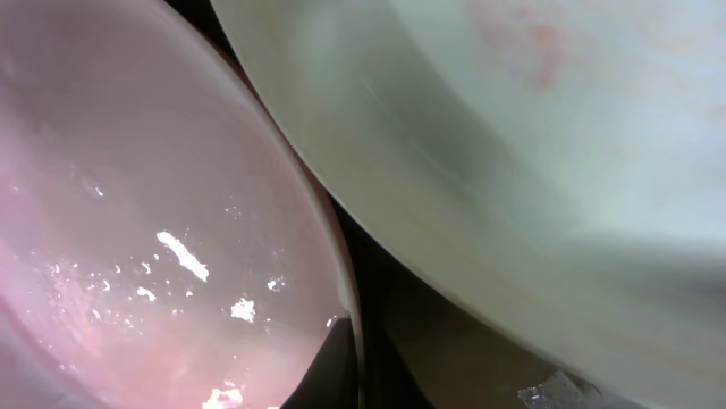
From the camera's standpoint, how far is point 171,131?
0.103m

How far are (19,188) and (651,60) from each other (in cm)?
18.2

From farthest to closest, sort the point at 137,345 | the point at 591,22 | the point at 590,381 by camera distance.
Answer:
the point at 137,345, the point at 590,381, the point at 591,22

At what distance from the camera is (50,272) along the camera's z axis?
13.7 cm

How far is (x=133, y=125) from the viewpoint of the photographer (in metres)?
0.107

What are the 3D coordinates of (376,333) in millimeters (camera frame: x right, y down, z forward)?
(4, 29, 82)

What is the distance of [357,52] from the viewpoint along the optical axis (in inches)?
3.14

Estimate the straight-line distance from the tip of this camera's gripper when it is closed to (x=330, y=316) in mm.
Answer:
13

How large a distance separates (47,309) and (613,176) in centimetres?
19.4

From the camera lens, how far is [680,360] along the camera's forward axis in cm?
7.7

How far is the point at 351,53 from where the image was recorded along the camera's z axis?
80mm

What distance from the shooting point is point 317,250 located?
3.91 inches

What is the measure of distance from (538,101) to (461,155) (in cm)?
1.8

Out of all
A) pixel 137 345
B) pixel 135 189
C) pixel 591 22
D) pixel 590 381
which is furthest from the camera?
pixel 137 345

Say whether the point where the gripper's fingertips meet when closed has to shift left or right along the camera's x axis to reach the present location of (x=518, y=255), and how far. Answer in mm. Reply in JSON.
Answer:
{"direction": "right", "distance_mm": 36}

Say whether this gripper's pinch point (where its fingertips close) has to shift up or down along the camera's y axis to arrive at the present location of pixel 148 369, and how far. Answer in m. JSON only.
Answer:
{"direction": "down", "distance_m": 0.028}

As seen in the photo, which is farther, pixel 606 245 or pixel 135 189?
pixel 135 189

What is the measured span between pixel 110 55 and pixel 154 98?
17mm

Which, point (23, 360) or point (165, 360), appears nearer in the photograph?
point (165, 360)

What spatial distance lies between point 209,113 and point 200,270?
0.050 metres

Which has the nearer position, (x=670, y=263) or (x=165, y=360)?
(x=670, y=263)

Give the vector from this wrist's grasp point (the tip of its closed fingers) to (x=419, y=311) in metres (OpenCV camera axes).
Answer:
(0.016, -0.006, 0.002)

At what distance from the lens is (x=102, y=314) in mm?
136

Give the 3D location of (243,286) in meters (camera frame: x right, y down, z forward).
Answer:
(-0.036, 0.026, 0.112)

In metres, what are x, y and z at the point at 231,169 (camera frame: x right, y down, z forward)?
(-0.035, -0.009, 0.101)

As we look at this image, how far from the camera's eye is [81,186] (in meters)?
0.120
